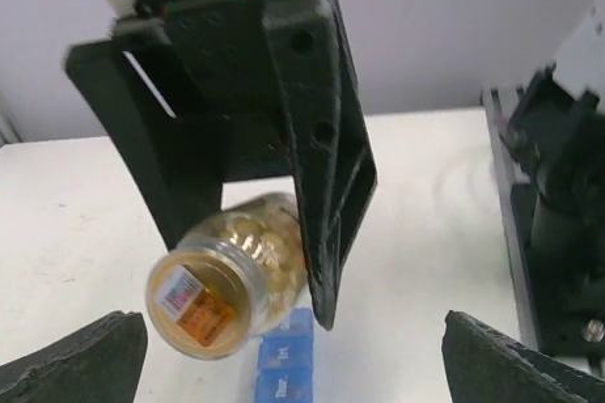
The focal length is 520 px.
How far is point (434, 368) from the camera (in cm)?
36.4
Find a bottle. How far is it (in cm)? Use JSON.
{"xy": [232, 280], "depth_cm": 16.5}
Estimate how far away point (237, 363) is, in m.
0.399
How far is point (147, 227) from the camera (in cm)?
55.3
